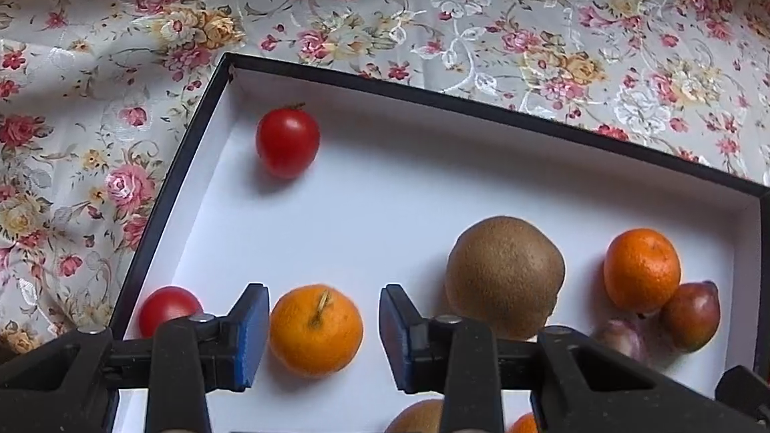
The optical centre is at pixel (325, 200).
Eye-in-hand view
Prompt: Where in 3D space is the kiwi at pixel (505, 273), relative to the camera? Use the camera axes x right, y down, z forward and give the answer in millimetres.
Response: (74, 39, 196)

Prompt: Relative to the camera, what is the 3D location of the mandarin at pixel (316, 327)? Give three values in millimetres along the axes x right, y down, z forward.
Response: (-5, 62, 204)

